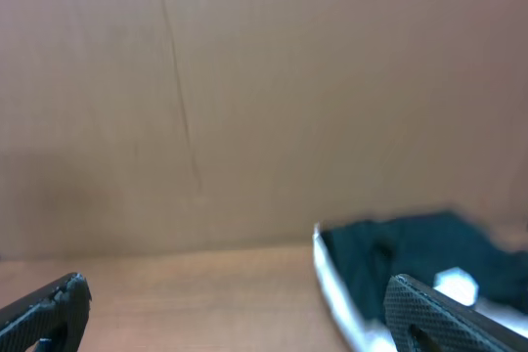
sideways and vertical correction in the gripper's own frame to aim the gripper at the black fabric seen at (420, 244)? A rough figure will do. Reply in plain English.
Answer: Move the gripper 26 centimeters to the right and 21 centimeters down.
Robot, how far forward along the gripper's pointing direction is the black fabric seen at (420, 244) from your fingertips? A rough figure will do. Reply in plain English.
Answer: Looks like 30 centimeters.
